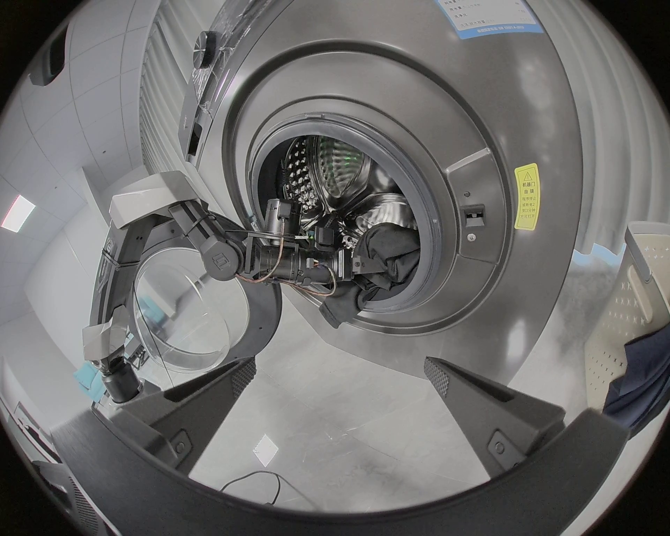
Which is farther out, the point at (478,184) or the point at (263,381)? the point at (263,381)
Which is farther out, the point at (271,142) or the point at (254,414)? the point at (254,414)
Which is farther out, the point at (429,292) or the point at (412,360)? the point at (412,360)
